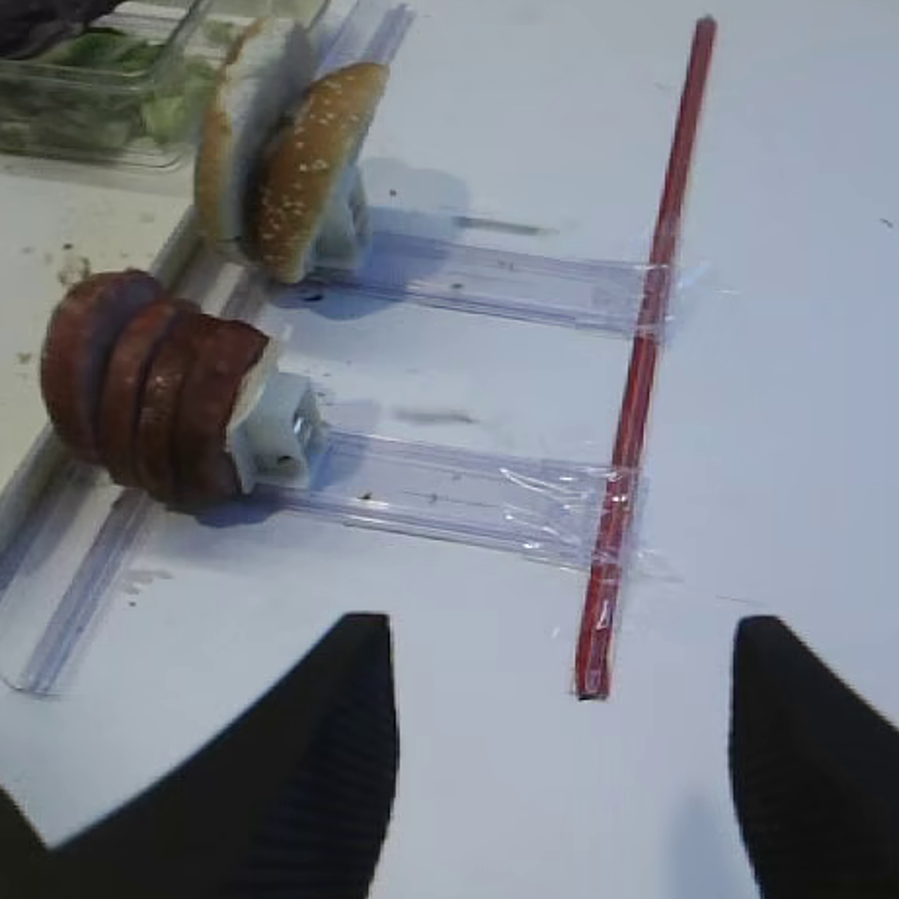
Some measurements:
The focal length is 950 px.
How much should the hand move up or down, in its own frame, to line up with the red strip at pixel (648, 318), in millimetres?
down: 31
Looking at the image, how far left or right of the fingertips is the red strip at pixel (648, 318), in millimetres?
right: 37
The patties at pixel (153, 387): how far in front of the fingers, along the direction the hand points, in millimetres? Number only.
178
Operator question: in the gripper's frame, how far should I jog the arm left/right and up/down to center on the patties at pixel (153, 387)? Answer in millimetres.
left: 125 / down: 23
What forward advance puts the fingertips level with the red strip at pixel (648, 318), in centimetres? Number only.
28.7
